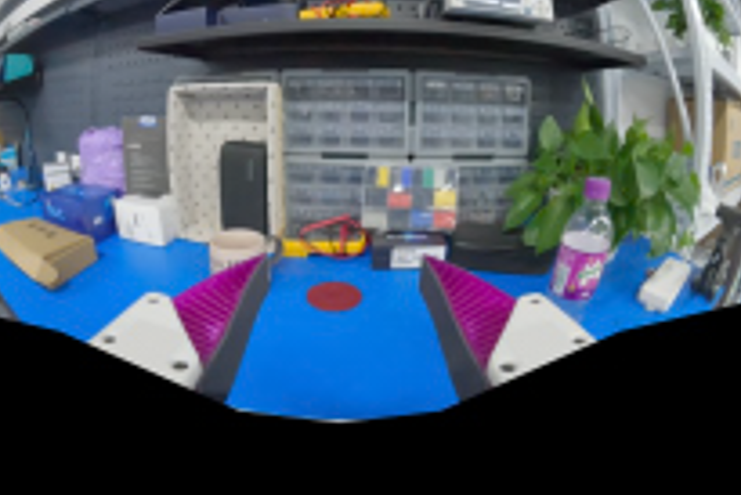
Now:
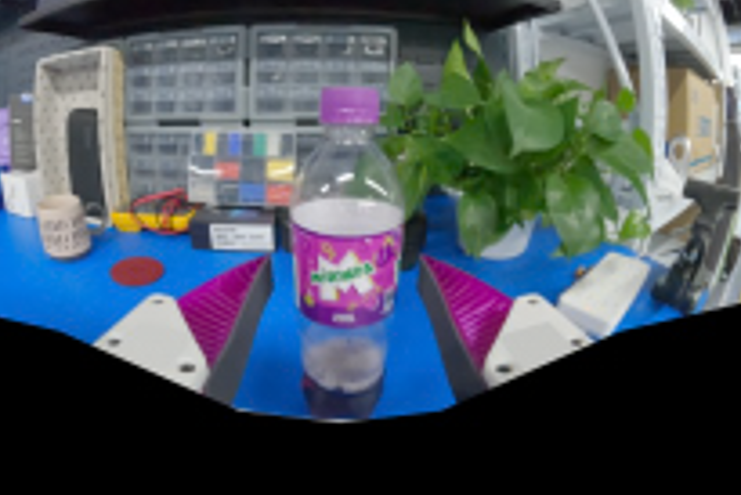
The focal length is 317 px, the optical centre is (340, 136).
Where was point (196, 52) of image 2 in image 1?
[363, 92]
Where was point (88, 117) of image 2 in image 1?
[251, 150]
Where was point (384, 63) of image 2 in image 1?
[521, 107]
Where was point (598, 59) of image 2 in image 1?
[661, 89]
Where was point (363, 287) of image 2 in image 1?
[596, 276]
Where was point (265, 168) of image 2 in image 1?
[433, 197]
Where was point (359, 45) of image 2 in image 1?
[503, 92]
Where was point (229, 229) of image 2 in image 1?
[410, 251]
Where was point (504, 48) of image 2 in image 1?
[594, 85]
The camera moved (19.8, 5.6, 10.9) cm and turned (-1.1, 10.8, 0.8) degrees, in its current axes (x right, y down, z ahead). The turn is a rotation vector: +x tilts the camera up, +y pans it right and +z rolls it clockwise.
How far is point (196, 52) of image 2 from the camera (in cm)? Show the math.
Same point in image 1: (363, 92)
Lens distortion: too large to triangulate
Estimated depth ≈ 55.0 cm
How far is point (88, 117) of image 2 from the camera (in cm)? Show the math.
Same point in image 1: (251, 150)
Lens distortion: too large to triangulate
Estimated depth ≈ 45.2 cm
